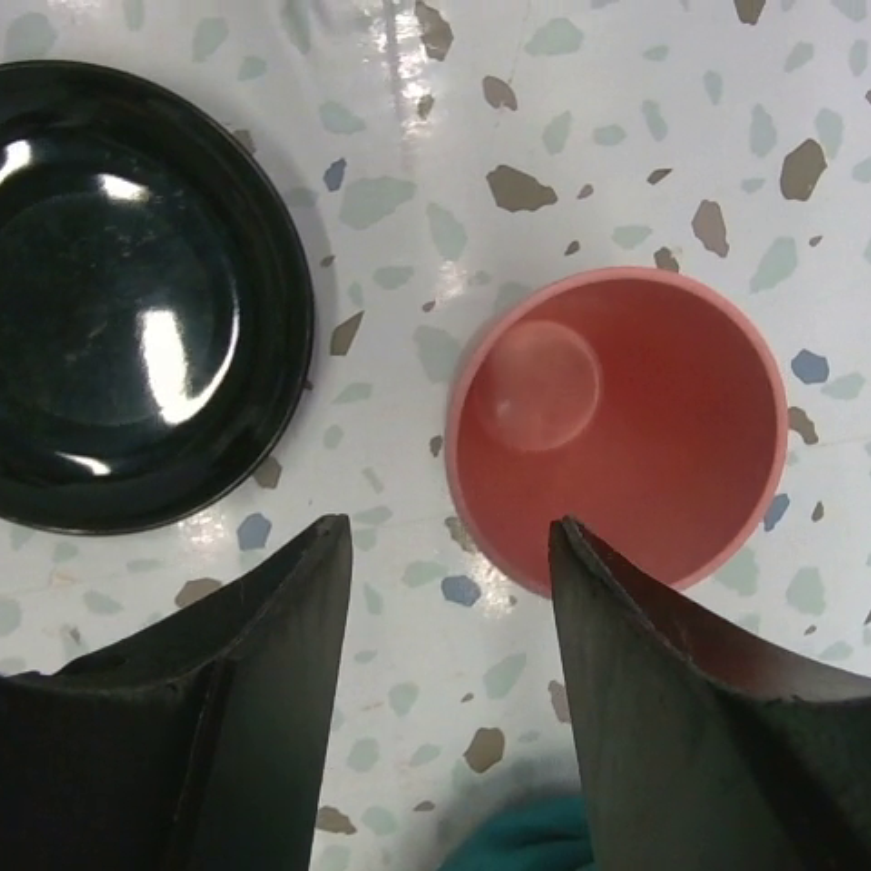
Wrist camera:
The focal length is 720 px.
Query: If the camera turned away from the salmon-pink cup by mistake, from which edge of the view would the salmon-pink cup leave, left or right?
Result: right
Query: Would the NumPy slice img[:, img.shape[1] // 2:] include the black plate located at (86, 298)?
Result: no
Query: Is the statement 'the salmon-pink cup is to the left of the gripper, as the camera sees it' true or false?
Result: false
